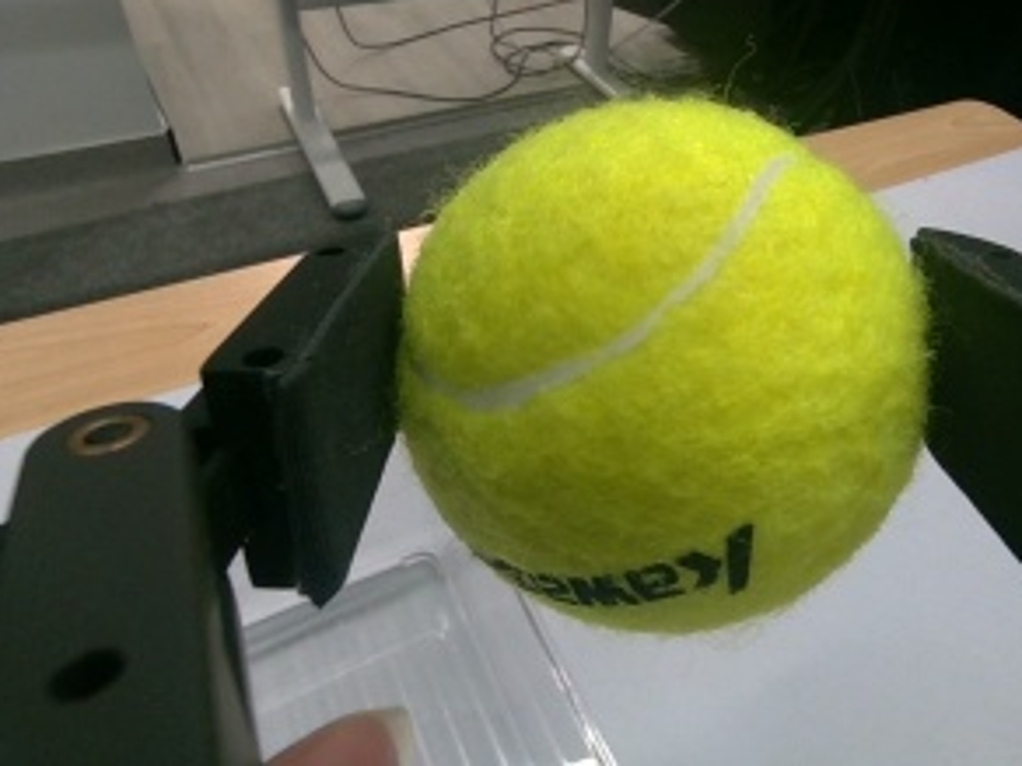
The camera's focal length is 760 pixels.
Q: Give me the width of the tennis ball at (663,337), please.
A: 6.7 cm
